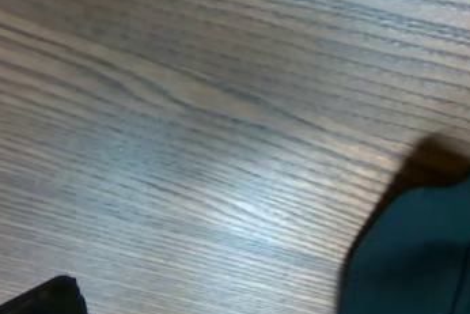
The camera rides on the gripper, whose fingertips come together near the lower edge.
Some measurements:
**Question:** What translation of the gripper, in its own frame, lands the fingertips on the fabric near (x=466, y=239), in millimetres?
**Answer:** right 86, down 67, forward 106

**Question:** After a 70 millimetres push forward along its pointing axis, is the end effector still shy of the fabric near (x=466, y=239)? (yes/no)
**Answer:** Yes.

